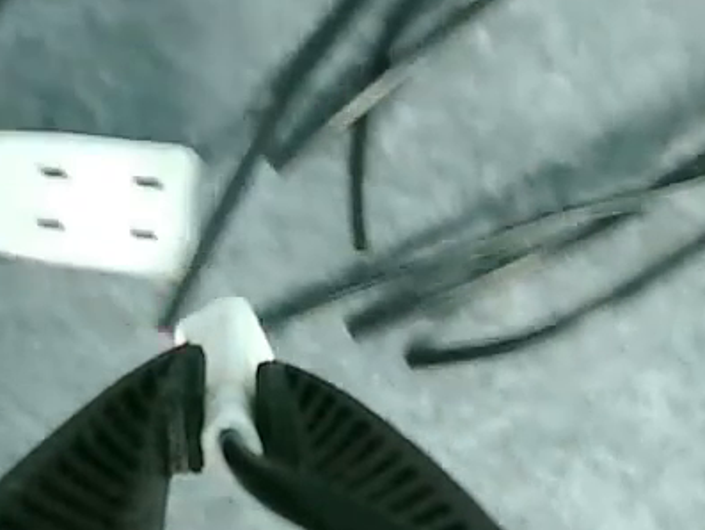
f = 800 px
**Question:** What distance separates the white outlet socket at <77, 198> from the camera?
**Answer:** 19 cm

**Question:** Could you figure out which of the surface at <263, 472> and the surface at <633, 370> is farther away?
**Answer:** the surface at <633, 370>

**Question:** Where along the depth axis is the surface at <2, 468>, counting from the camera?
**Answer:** 21 cm

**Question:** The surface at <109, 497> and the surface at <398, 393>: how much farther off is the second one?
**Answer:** 12 cm

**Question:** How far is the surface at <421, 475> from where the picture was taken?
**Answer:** 10 cm

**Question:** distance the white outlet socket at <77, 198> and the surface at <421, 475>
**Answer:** 12 cm

